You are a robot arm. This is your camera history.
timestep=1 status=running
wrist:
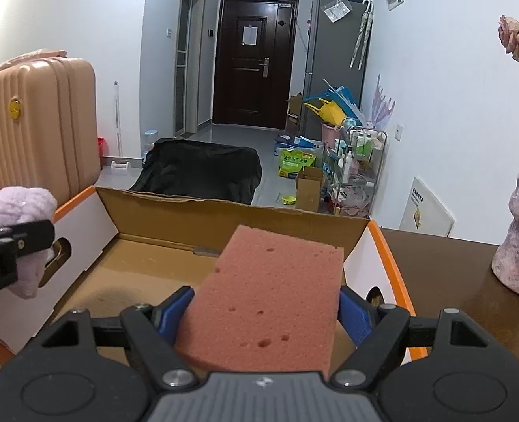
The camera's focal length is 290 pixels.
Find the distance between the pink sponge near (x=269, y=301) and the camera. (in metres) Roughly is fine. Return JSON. {"result_m": 0.13}
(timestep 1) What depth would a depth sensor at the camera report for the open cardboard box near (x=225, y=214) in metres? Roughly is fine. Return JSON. {"result_m": 0.31}
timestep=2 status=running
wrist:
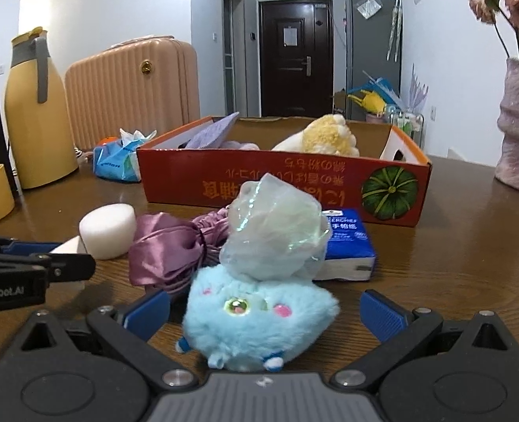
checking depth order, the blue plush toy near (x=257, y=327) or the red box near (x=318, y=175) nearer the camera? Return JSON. {"result": "blue plush toy"}
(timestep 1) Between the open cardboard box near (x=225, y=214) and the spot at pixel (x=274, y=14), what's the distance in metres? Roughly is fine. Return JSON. {"result_m": 4.54}
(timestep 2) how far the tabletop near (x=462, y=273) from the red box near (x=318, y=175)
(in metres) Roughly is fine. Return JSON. {"result_m": 0.17}
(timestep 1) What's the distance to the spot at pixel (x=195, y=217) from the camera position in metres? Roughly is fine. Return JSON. {"result_m": 0.32}
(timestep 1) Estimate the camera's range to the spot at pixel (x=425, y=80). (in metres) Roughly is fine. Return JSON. {"result_m": 1.17}
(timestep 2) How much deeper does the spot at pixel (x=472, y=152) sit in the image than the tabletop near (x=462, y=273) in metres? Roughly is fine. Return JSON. {"result_m": 0.79}
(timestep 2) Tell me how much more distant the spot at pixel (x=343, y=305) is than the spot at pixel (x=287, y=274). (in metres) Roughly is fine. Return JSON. {"result_m": 0.03}
